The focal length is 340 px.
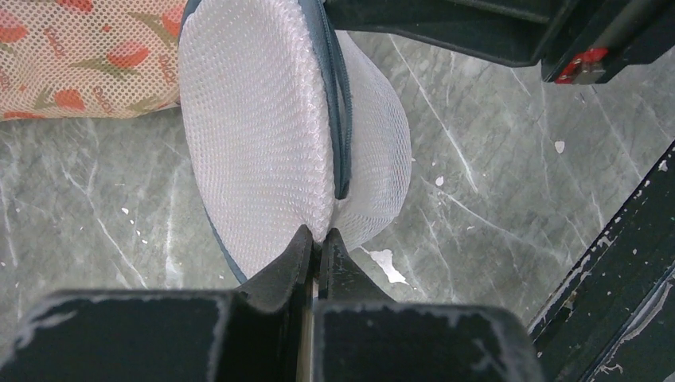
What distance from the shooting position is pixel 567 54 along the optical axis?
0.10 meters

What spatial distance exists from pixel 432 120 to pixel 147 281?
0.899 feet

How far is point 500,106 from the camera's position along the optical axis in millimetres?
289

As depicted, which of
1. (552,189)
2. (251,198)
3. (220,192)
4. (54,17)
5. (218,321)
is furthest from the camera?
(552,189)

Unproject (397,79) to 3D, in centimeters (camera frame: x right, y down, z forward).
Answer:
(5.1, -9.5, 28.8)

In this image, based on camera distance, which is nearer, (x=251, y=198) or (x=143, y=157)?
(x=251, y=198)

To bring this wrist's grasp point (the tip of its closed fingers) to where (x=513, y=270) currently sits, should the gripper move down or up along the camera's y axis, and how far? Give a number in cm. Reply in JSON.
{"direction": "down", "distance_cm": 4.8}

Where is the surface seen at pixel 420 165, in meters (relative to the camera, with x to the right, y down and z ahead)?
(0.070, -0.023, 0.288)

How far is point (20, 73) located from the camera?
24.9 cm

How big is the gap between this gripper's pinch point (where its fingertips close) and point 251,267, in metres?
0.06

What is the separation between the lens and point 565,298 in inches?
11.27

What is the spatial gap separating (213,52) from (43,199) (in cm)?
22.8

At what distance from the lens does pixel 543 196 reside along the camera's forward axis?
0.944 feet

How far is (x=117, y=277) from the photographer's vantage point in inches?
11.21

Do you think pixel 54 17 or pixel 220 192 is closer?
pixel 220 192

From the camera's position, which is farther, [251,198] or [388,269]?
[388,269]

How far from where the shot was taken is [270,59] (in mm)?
139

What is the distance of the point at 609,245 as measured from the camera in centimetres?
28.6

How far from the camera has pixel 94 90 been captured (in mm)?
244

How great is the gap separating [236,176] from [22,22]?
0.20 meters

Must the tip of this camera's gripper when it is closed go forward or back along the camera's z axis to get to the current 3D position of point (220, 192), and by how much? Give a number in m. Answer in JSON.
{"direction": "forward", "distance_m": 0.062}

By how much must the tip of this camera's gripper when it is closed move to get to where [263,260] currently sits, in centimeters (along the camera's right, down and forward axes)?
(-3.2, 1.8, 3.0)

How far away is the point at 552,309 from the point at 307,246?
0.881 ft

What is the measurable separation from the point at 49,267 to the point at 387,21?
32.9cm

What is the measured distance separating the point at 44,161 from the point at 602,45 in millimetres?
373

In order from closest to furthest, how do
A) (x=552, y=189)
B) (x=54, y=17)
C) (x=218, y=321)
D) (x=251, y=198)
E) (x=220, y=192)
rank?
(x=218, y=321) < (x=251, y=198) < (x=220, y=192) < (x=54, y=17) < (x=552, y=189)

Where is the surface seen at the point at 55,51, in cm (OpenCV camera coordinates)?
(-20.5, -10.3, 24.7)
